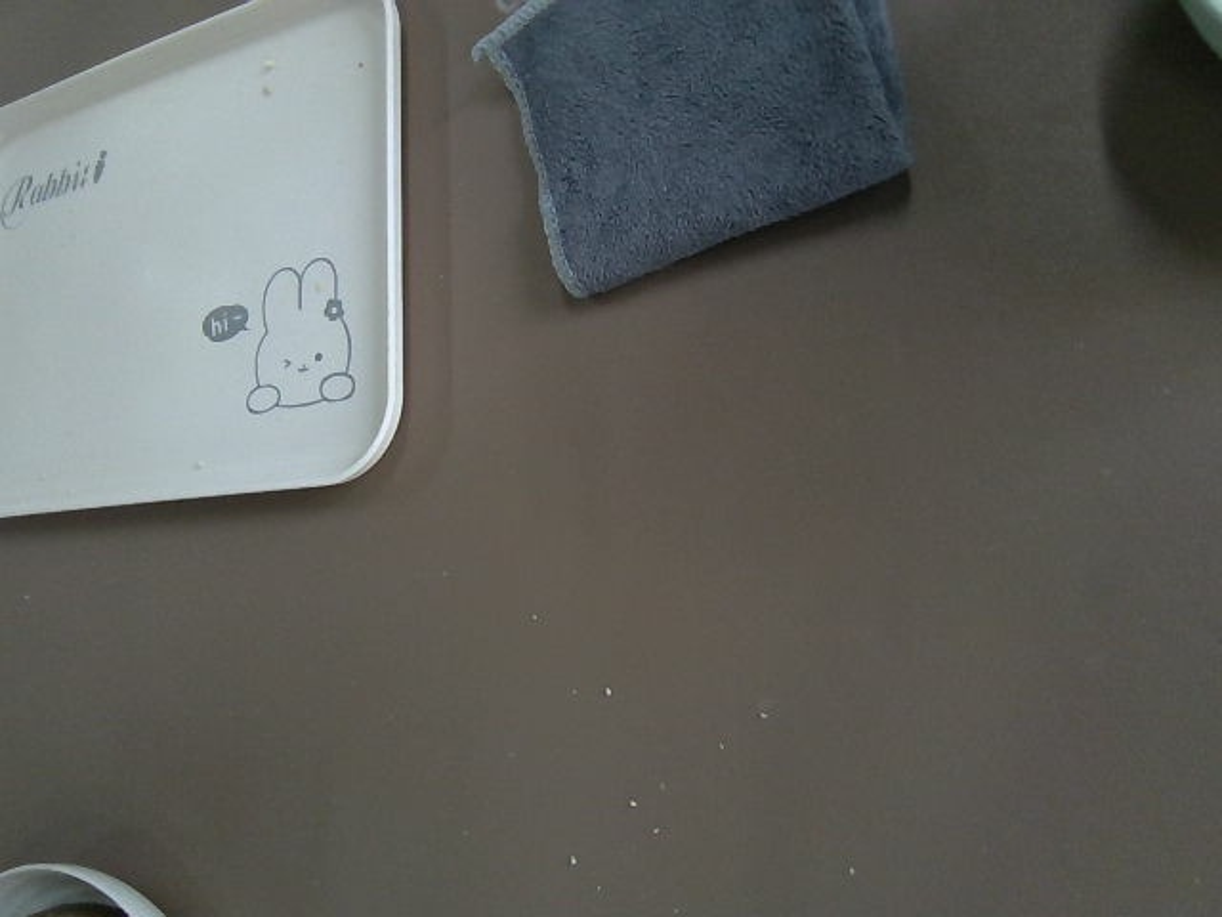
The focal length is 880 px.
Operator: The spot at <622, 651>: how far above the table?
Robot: 0.0 centimetres
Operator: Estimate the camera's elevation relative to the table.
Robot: 28.0 centimetres
